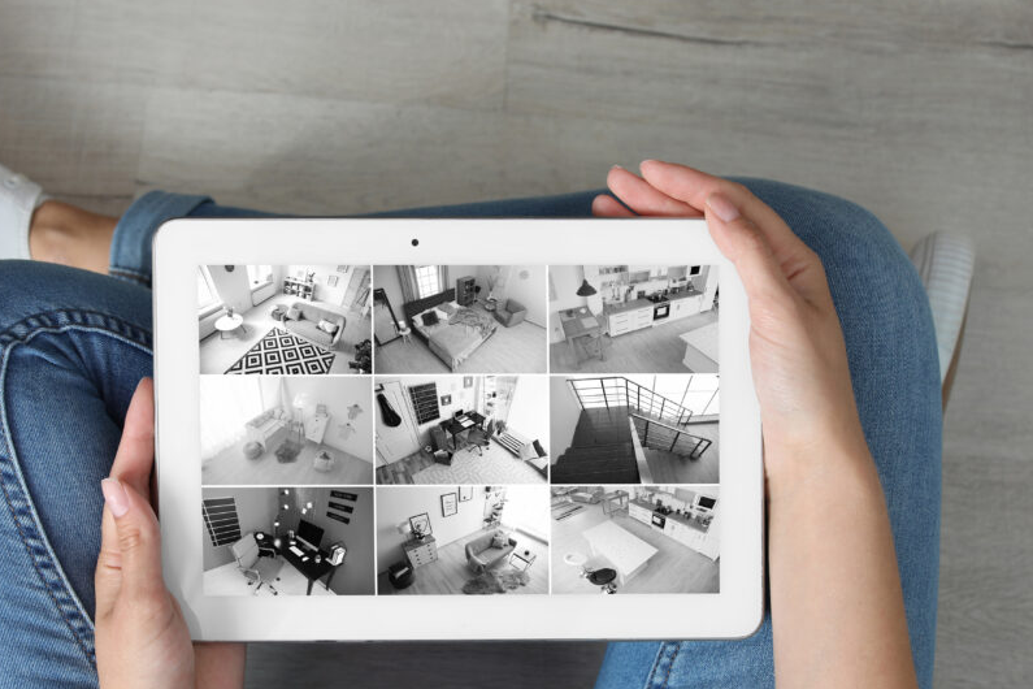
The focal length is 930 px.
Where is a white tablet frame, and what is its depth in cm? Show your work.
Position in the image: (446, 612)
Edges: (159, 384), (760, 490)
Size in the image = sqrt((760 - 159)^2 + (490 - 384)^2) = 610 px
Actual size ≈ 23.4 cm
Depth = focal length * actual size / size in the image = 930 * 23.4 / 610 = 35.7 cm
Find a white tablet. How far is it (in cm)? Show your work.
Position in the image: (458, 432)
Edges: (160, 410), (756, 453)
Size in the image = sqrt((756 - 160)^2 + (453 - 410)^2) = 598 px
Actual size ≈ 23.0 cm
Depth = focal length * actual size / size in the image = 930 * 23.0 / 598 = 35.8 cm
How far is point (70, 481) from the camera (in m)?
0.391
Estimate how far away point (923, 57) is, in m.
0.580
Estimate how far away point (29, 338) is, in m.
0.396
